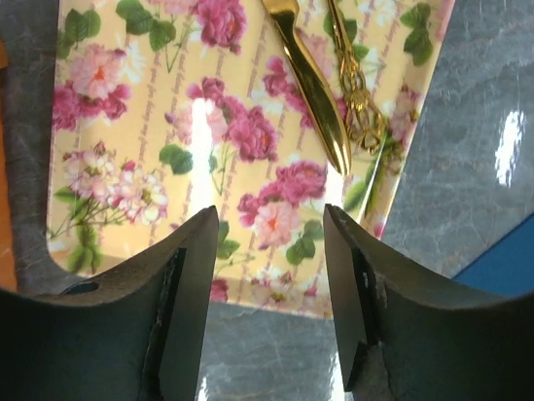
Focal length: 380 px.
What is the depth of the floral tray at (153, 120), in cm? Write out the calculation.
Actual size ≈ 21.6 cm
Opposite edges: (54, 105), (415, 127)
Size in the image = √((415 − 54)² + (127 − 105)²) = 362 px
Depth = focal length × actual size ÷ size in the image = 380 × 21.6 ÷ 362 = 22.7 cm
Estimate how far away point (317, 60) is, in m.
0.231
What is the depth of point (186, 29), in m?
0.224
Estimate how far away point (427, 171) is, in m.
0.256
